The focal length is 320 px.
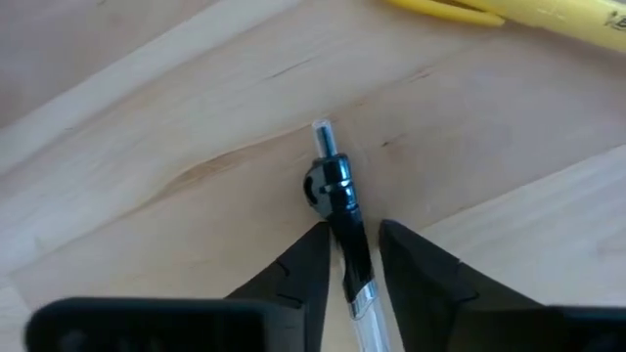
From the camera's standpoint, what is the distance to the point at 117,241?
0.11m

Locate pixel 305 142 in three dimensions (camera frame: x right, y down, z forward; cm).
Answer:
(-0.3, -1.1, 9.6)

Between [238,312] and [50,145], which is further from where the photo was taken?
[50,145]

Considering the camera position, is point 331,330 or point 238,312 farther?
point 331,330

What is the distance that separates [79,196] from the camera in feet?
0.34

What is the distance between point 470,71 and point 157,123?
0.309 ft

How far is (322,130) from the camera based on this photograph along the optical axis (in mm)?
95

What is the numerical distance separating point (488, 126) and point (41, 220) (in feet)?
0.49

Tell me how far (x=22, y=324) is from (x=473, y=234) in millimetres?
165

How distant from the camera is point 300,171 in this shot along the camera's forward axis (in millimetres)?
98

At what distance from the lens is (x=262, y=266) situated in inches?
4.18

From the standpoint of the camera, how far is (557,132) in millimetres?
90

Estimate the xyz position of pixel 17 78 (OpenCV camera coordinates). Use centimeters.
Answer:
(-9.4, -3.1, 9.8)

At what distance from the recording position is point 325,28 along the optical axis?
89 millimetres

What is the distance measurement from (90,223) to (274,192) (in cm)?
6.5

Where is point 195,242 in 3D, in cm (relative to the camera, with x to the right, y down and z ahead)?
(-4.0, 2.1, 10.6)

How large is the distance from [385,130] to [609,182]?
0.07 metres

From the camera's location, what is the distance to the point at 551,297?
10.1cm

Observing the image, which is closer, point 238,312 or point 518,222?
point 238,312

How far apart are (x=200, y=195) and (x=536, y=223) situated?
106 mm

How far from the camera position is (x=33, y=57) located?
0.317 feet
